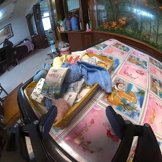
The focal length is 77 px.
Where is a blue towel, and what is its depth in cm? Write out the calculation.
Pixel: (91, 73)
Endpoints: (85, 83), (90, 63)
Apparent size = sqrt((90 - 85)^2 + (83 - 63)^2) = 21 px
Actual size: about 5.9 cm
Distance = focal length * actual size / apparent size = 77 * 5.9 / 21 = 21.6 cm
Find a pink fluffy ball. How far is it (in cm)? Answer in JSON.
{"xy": [61, 108], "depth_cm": 14.6}
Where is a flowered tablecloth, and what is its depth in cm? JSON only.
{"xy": [135, 77], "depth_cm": 25.9}
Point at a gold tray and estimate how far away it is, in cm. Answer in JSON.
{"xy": [66, 119], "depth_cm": 14.4}
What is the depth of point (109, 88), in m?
0.199
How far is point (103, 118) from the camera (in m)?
0.174
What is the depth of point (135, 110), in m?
0.171
